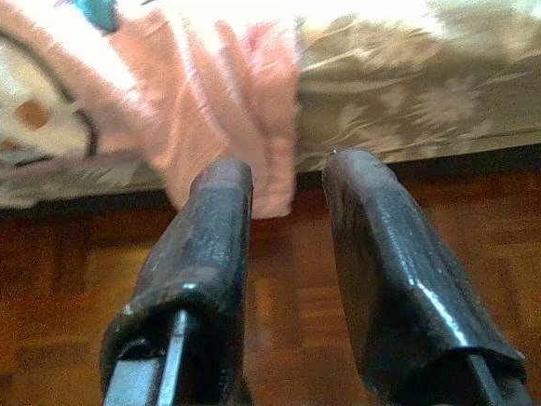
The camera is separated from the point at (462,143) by 0.556 metres.
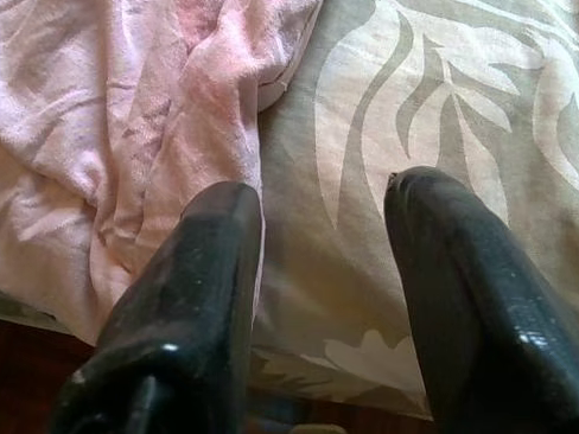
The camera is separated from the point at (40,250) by 0.161 metres.
